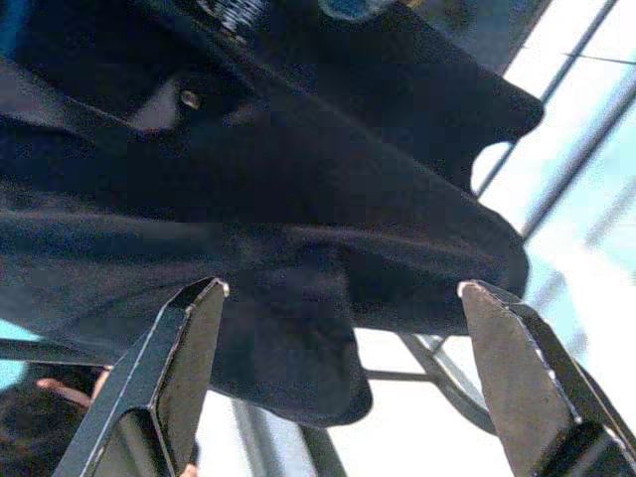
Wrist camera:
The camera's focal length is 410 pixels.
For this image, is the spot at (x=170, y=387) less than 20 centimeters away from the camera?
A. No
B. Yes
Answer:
B. Yes
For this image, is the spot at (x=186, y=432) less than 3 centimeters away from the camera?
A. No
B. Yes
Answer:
A. No
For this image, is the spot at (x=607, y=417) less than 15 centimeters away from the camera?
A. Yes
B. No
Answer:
A. Yes
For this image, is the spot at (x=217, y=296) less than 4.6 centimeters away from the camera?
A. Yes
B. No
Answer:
B. No
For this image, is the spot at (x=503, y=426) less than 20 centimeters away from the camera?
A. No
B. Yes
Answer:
B. Yes
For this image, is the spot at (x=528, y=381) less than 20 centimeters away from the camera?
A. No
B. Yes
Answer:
B. Yes
